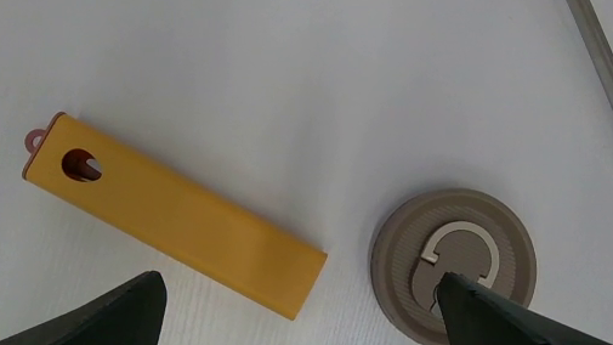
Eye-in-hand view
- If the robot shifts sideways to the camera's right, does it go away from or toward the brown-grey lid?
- Toward
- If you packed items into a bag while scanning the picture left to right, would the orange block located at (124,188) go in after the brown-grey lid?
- No
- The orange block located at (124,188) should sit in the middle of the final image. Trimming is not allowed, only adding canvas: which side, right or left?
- Left
